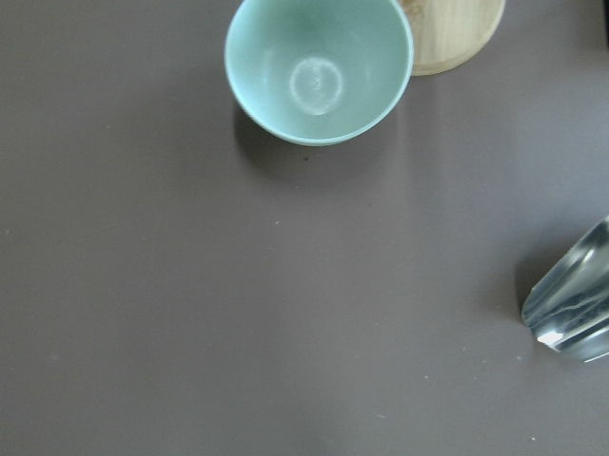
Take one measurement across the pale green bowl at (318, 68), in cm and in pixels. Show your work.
True size ≈ 13.1 cm
Edge pixels: (226, 72), (410, 72)
Size in the image = 410 - 226 = 184 px
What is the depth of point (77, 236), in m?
0.362
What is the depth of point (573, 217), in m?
0.359
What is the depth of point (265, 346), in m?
0.353
